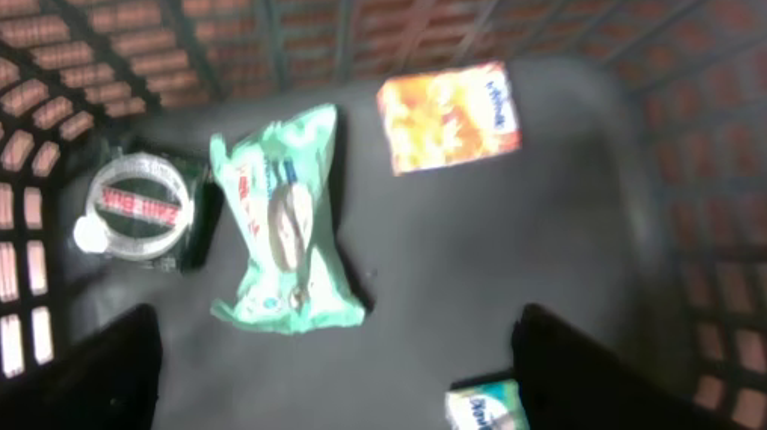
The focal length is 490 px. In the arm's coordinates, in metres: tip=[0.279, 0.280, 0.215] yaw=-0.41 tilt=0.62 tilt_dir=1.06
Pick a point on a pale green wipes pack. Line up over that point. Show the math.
Pale green wipes pack: pixel (296, 299)
Where the gripper would land: (308, 274)
Error right in the picture ~ -0.006 m
Error up in the picture ~ -0.012 m
Picture right, in the arm's axes = (cos(yaw), sin(yaw)) = (cos(-0.41), sin(-0.41)) = (0.917, -0.399)
Picture up, in the arm's axes = (-sin(yaw), cos(yaw)) = (0.399, 0.917)
Move = error right * picture right + error up * picture up = -0.006 * (0.917, -0.399) + (-0.012) * (0.399, 0.917) = (-0.010, -0.009) m
New position = tip + move = (0.279, 0.280) + (-0.010, -0.009) = (0.269, 0.271) m
Length of the move = sqrt((-0.010)**2 + (-0.009)**2) = 0.013 m
Lined up to begin with (within 0.02 m)? 0.013 < 0.02, so yes
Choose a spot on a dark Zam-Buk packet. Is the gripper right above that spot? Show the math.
Dark Zam-Buk packet: pixel (145, 224)
Where the gripper would land: (308, 274)
Error right in the picture ~ -0.090 m
Error up in the picture ~ 0.025 m
Picture right, in the arm's axes = (cos(yaw), sin(yaw)) = (cos(-0.41), sin(-0.41)) = (0.917, -0.399)
Picture up, in the arm's axes = (-sin(yaw), cos(yaw)) = (0.399, 0.917)
Move = error right * picture right + error up * picture up = -0.090 * (0.917, -0.399) + 0.025 * (0.399, 0.917) = (-0.073, 0.059) m
New position = tip + move = (0.279, 0.280) + (-0.073, 0.059) = (0.206, 0.339) m
Length of the move = sqrt((-0.073)**2 + 0.059**2) = 0.094 m
Lined up (within 0.02 m)? 0.094 >= 0.02, so no
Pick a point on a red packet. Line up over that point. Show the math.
Red packet: pixel (447, 113)
Where the gripper would land: (308, 274)
Error right in the picture ~ 0.078 m
Error up in the picture ~ 0.091 m
Picture right, in the arm's axes = (cos(yaw), sin(yaw)) = (cos(-0.41), sin(-0.41)) = (0.917, -0.399)
Picture up, in the arm's axes = (-sin(yaw), cos(yaw)) = (0.399, 0.917)
Move = error right * picture right + error up * picture up = 0.078 * (0.917, -0.399) + 0.091 * (0.399, 0.917) = (0.108, 0.052) m
New position = tip + move = (0.279, 0.280) + (0.108, 0.052) = (0.387, 0.332) m
Length of the move = sqrt(0.108**2 + 0.052**2) = 0.120 m
Lined up to begin with (within 0.02 m)? 0.120 >= 0.02, so no
